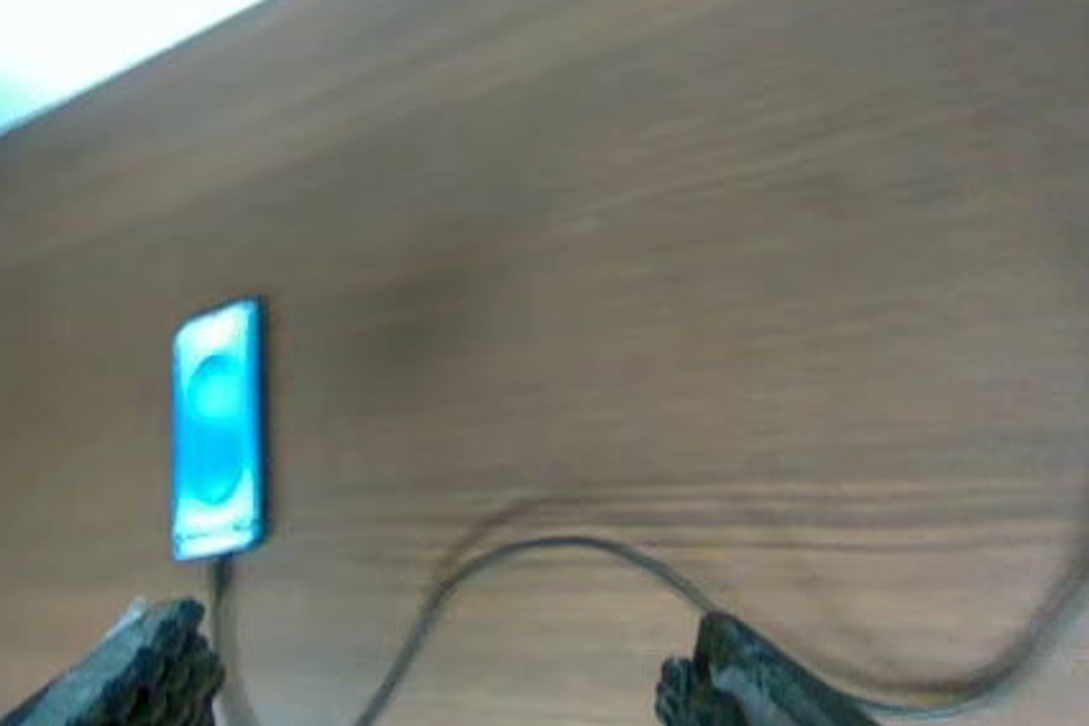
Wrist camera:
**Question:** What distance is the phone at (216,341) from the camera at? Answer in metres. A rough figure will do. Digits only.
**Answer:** 0.55

